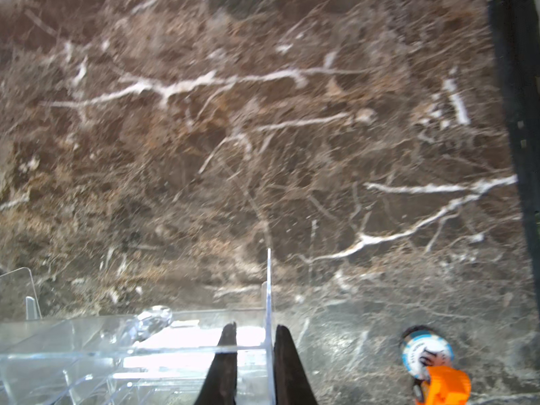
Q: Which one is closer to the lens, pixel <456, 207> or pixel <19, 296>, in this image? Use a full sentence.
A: Between pixel <456, 207> and pixel <19, 296>, the one that comes first in depth is pixel <456, 207>.
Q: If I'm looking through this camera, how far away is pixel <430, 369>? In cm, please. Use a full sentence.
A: From the look of it, pixel <430, 369> is 20.0 centimeters from the camera.
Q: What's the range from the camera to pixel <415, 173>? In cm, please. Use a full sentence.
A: Pixel <415, 173> appears at a camera distance of 20.9 centimeters.
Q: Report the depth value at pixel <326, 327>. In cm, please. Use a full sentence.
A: In camera coordinates, pixel <326, 327> has a depth of 22.0 centimeters.
